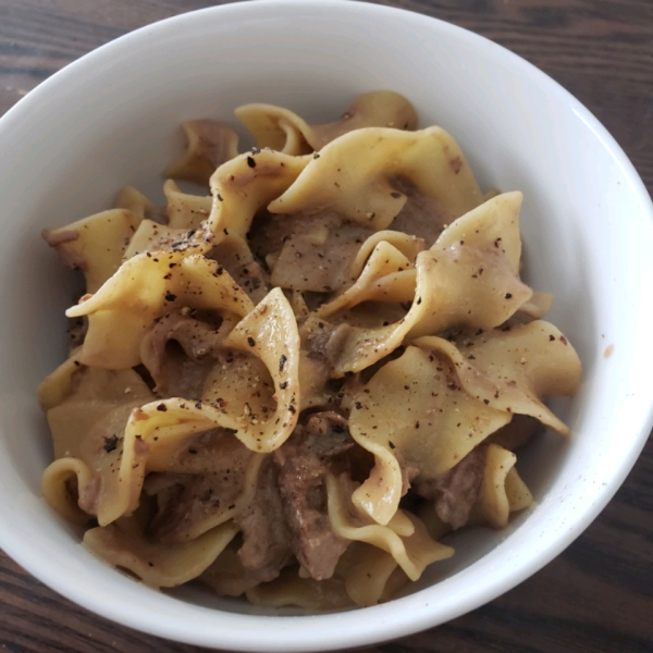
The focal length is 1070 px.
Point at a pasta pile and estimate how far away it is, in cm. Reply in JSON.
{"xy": [300, 361], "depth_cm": 24.1}
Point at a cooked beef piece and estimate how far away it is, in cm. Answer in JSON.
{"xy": [312, 490], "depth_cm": 23.8}
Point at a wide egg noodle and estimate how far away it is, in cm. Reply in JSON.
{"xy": [374, 171], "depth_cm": 27.4}
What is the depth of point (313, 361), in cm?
24.3
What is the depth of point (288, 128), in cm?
28.2
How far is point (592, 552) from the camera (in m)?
0.260
